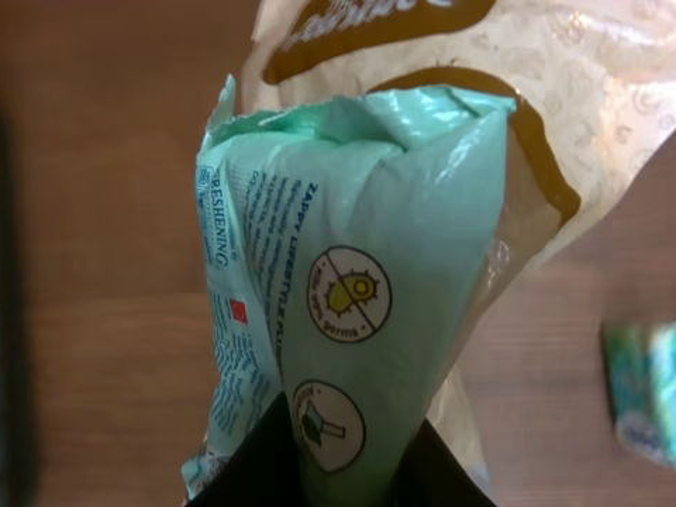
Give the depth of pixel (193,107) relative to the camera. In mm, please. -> approximately 347 mm
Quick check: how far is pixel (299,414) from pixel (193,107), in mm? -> approximately 324 mm
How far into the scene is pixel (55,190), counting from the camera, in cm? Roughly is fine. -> approximately 35 cm
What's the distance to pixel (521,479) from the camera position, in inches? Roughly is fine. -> approximately 12 in
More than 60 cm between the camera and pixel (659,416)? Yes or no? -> no
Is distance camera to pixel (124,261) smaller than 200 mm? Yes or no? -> no
